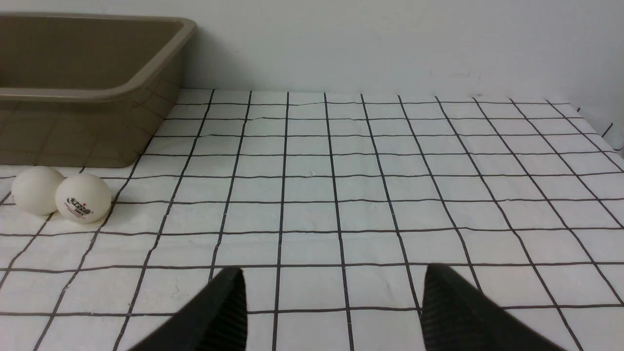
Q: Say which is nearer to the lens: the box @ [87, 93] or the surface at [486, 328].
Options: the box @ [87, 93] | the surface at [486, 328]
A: the surface at [486, 328]
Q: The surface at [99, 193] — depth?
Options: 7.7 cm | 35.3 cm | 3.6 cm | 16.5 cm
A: 35.3 cm
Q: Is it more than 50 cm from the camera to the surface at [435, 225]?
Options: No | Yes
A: No
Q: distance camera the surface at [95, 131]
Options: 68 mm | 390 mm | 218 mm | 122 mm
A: 390 mm
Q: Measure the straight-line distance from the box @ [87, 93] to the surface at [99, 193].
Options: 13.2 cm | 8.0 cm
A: 8.0 cm
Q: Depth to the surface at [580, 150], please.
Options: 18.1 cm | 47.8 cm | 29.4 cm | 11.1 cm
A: 47.8 cm
